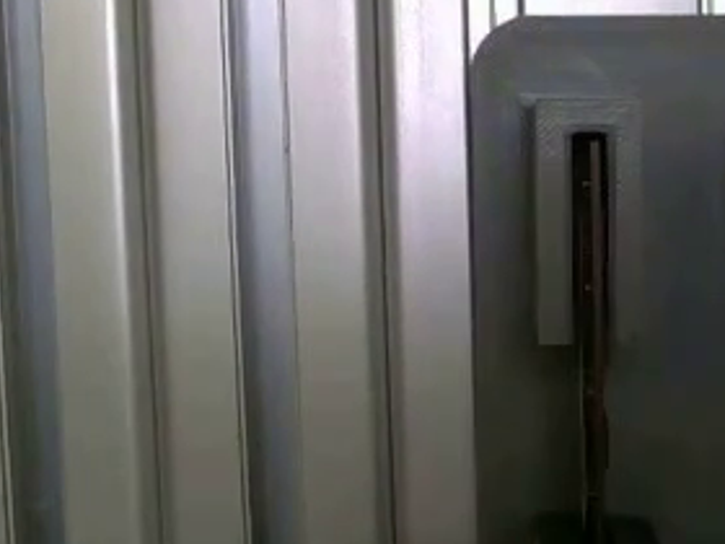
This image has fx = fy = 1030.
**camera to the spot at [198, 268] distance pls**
6.9 in

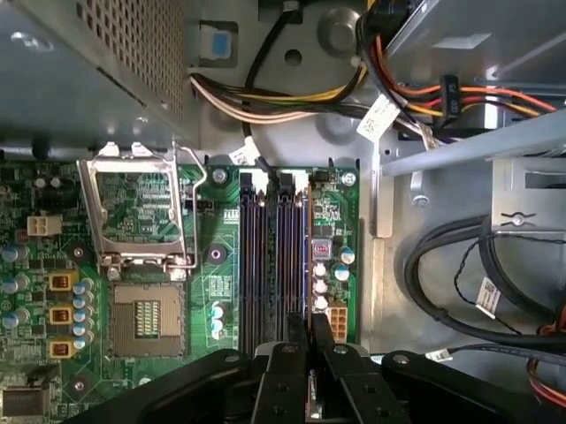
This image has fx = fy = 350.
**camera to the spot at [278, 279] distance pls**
7.5 in

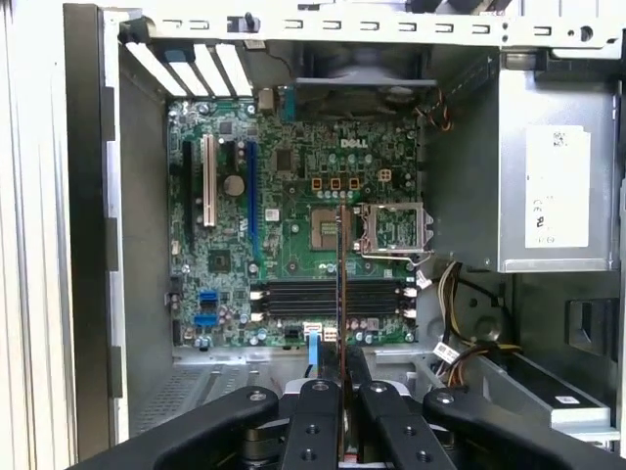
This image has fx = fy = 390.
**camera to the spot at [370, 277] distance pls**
15.3 in

